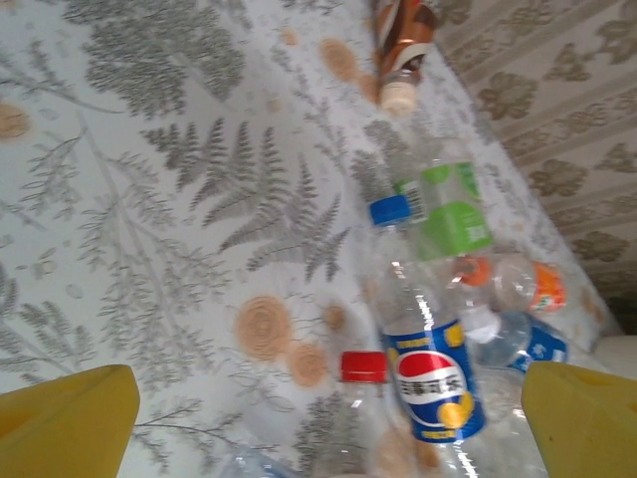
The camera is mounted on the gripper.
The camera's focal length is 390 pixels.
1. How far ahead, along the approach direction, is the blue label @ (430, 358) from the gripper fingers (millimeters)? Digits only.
129
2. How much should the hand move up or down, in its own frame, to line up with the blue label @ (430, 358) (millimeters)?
113 down
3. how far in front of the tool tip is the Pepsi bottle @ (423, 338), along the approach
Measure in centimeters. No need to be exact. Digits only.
14
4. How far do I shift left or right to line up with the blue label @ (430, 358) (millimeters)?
71 to the right
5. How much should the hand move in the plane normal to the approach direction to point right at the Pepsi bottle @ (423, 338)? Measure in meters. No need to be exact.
0.07 to the right / 0.10 down
